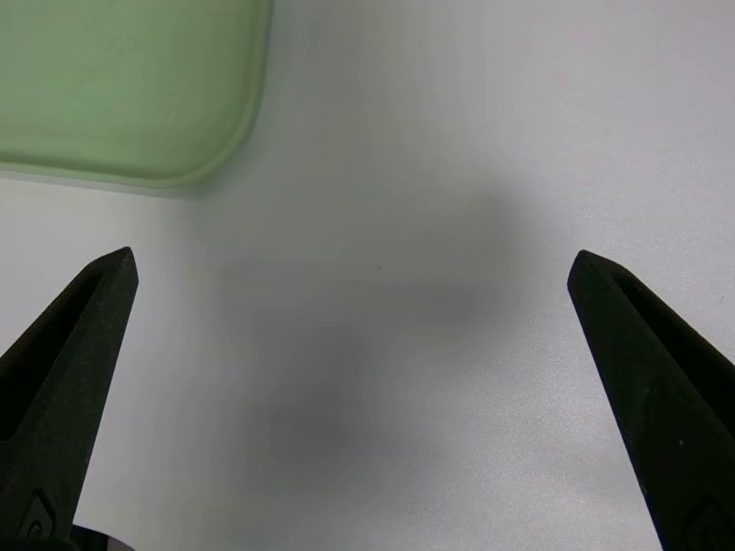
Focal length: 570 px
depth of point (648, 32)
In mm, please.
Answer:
184
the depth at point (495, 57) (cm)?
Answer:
19.0
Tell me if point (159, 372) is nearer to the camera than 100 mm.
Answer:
nope
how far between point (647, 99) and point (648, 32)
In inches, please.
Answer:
0.8
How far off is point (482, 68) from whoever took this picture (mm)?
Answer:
190
